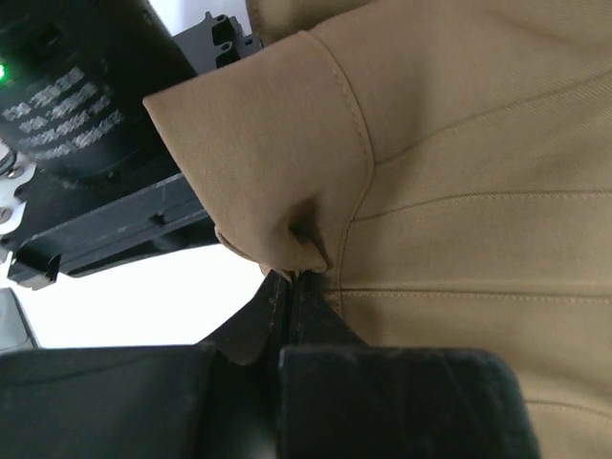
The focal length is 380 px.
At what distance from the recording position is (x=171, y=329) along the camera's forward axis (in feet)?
0.905

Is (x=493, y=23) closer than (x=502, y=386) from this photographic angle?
No

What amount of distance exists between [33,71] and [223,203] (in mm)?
53

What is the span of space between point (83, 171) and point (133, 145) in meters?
0.016

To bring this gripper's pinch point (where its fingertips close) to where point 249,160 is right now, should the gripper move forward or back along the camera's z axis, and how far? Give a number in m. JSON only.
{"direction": "back", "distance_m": 0.043}

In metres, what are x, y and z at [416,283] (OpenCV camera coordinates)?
(0.043, 0.019, 0.148)

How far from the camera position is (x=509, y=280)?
141 mm

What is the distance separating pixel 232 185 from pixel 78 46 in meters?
0.049

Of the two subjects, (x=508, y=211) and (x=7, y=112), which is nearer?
(x=7, y=112)

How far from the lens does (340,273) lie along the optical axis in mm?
154

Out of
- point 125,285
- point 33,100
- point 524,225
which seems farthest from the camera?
point 125,285

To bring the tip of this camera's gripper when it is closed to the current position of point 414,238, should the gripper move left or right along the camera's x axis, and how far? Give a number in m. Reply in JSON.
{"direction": "right", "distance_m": 0.047}

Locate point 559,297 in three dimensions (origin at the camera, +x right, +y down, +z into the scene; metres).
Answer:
(0.093, 0.023, 0.138)

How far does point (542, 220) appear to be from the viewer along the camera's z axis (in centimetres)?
13.5

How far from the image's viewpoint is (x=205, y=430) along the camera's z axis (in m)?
0.037

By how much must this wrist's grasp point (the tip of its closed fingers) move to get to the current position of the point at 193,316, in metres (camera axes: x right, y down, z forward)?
(-0.075, 0.042, 0.113)

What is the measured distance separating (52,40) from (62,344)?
0.329 m

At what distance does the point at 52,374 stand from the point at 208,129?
0.080 metres

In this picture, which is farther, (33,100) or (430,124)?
(430,124)

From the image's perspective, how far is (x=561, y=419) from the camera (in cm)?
14.6

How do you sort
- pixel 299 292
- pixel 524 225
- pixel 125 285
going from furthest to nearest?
pixel 125 285 > pixel 524 225 > pixel 299 292

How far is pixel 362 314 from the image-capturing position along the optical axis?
0.153 meters

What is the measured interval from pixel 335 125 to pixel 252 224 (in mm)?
40

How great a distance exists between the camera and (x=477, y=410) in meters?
0.031

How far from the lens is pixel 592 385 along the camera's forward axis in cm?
14.0

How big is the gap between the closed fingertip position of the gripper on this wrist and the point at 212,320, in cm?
13.2

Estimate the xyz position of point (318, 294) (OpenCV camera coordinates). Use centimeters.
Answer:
(0.3, 1.8, 11.3)
